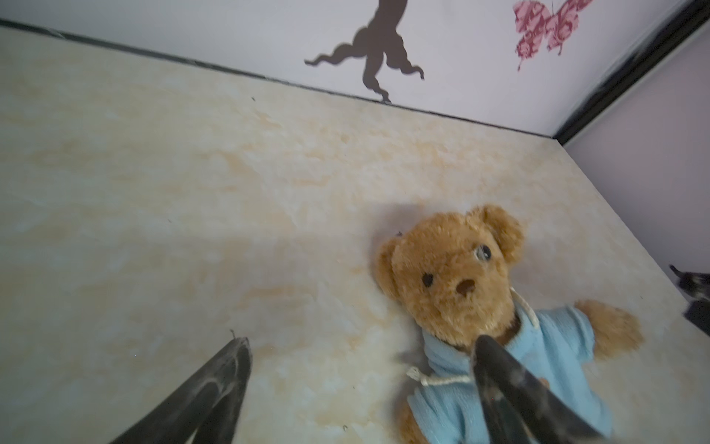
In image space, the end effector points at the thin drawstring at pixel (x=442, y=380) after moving down.
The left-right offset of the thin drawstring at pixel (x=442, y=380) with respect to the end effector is 7.5 cm to the right.
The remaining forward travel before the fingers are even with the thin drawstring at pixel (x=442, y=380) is 7.0 cm.
